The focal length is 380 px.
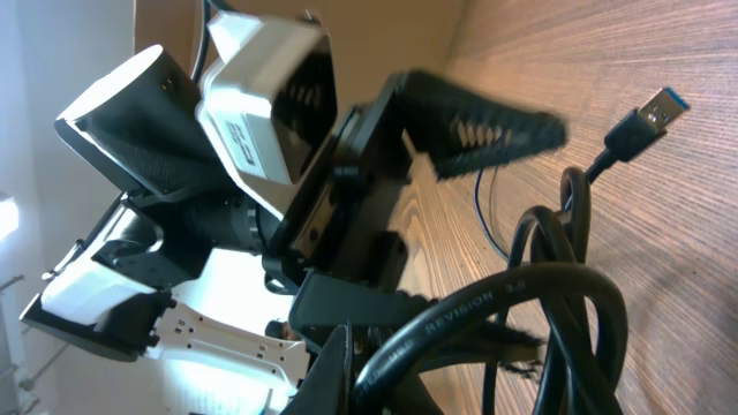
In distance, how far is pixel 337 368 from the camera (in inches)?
2.73

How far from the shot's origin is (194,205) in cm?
21.8

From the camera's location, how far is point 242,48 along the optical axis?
4.74 inches

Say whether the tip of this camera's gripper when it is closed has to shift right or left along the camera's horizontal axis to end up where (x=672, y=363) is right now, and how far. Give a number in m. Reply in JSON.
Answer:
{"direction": "right", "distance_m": 0.156}

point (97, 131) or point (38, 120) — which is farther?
point (38, 120)

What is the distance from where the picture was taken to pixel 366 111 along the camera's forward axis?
18.6 cm

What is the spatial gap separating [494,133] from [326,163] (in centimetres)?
7.9

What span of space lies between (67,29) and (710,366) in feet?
9.312

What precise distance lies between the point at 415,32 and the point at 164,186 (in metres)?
0.796

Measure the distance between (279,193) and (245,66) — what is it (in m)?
0.060

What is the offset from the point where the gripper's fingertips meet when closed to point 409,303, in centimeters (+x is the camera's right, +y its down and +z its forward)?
(1.5, -0.2, 3.2)

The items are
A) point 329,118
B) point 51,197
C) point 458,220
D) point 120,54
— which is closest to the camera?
point 329,118

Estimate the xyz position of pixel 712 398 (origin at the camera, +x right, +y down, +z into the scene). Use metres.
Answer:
(0.157, 0.087, 0.168)

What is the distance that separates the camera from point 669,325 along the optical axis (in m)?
0.195

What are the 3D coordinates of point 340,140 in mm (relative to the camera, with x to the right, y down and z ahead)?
(-12, -32, 179)

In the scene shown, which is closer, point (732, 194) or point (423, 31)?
point (732, 194)

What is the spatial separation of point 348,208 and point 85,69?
2660mm

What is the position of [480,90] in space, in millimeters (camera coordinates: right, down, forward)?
(176, -178, 571)

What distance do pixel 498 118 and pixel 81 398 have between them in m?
3.554

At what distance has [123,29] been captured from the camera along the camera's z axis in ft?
6.804

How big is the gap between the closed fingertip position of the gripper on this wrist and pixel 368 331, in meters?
0.030

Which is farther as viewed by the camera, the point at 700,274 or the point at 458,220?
the point at 458,220

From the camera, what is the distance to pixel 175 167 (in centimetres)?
18.5

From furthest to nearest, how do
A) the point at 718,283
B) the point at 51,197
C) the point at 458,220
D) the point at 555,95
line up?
the point at 51,197 > the point at 458,220 > the point at 555,95 > the point at 718,283

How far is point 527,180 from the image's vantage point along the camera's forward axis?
1.219 ft

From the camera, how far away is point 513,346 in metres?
0.117

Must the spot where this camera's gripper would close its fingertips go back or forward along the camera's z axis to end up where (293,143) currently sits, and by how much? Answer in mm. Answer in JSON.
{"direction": "forward", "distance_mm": 36}
